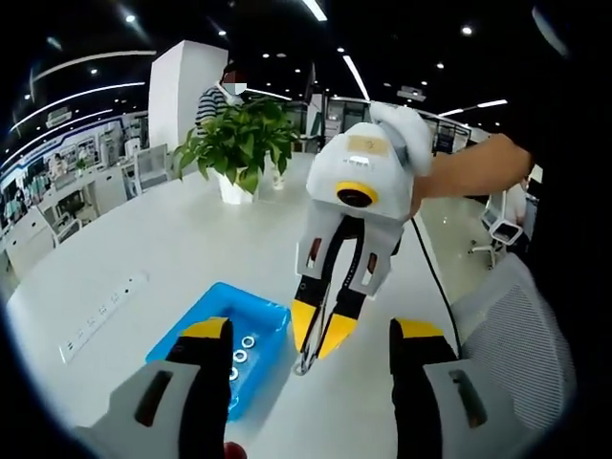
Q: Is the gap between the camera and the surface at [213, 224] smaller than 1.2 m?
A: Yes.
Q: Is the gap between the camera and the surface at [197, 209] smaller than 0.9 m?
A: Yes.
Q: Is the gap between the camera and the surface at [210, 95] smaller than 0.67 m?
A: No.
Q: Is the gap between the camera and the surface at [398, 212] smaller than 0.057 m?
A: No.
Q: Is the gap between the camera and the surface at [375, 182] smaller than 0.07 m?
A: No.
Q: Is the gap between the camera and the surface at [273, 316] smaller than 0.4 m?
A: Yes.
